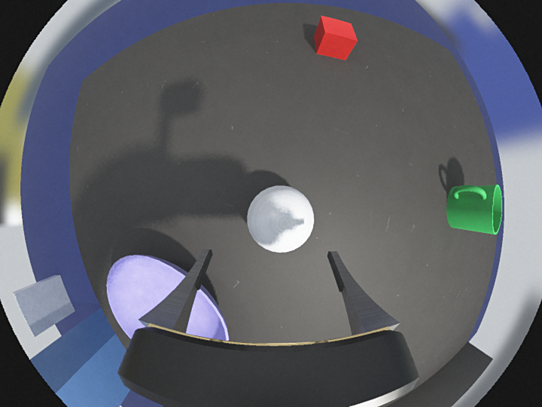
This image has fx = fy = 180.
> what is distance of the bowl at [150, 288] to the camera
20.2 centimetres.
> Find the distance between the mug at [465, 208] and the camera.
18.0 centimetres.
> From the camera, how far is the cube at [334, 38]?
16.7 centimetres.
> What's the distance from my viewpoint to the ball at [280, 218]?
14.6 centimetres.
